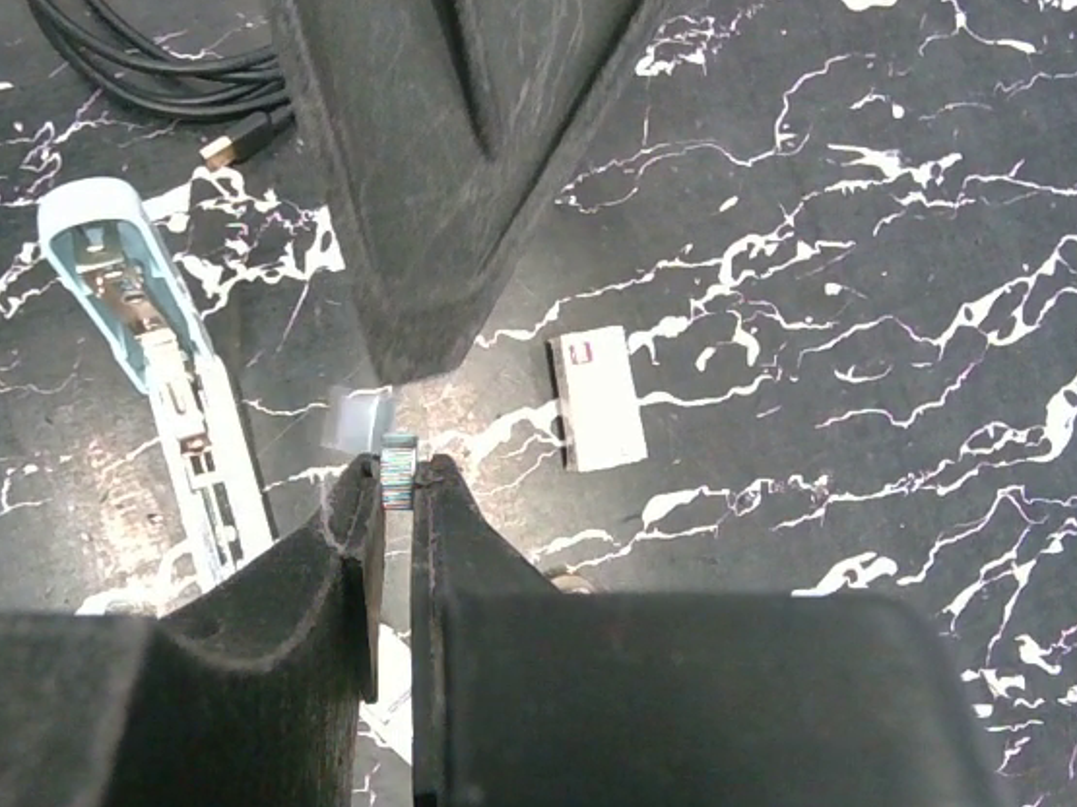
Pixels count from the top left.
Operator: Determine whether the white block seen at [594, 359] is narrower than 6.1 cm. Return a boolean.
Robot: True
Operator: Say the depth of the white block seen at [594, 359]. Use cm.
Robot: 33.1 cm
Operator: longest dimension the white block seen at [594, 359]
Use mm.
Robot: 53 mm
